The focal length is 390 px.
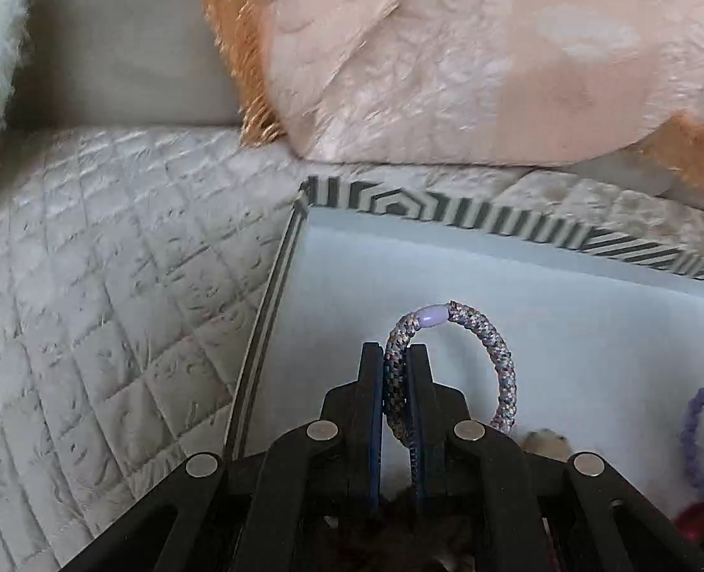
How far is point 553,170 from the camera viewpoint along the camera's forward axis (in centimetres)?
26.0

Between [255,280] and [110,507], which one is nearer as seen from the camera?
[110,507]

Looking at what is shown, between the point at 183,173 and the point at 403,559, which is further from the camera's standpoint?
the point at 183,173

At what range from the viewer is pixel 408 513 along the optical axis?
112 mm

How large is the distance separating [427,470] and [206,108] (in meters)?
0.300

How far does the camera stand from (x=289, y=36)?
0.601 feet

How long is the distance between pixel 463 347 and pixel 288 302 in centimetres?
8.1

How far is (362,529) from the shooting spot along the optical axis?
0.104 meters

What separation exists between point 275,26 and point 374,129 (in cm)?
8.8

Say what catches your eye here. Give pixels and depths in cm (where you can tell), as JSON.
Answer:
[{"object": "quilted cream bed", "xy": [82, 308], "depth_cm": 16.9}, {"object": "striped box", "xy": [497, 223], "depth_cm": 17.9}, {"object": "braided bracelet", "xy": [497, 352]}]

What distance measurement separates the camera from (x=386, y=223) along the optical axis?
0.618 feet

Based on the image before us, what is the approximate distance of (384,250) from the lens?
193 mm

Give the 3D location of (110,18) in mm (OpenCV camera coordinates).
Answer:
(-201, -206, 209)

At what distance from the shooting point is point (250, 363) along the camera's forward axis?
12.6 centimetres

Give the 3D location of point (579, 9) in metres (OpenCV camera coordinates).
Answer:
(0.128, -0.161, 0.154)

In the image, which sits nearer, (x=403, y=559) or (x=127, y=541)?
(x=127, y=541)

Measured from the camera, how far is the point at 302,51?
0.602ft

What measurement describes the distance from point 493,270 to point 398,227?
5.5cm
